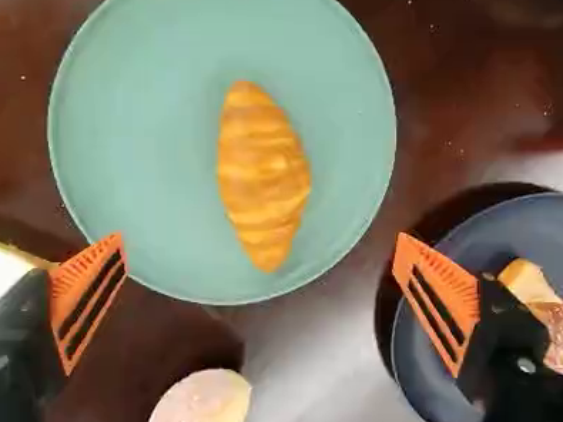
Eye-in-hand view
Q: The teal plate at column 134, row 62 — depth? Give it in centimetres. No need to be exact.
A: 24cm
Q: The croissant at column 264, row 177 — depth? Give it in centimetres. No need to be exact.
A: 23cm
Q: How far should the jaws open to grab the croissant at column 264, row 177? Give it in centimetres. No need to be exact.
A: 7cm
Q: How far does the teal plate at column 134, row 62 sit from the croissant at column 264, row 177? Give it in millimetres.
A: 125mm
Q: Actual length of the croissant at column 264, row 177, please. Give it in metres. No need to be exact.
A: 0.13m
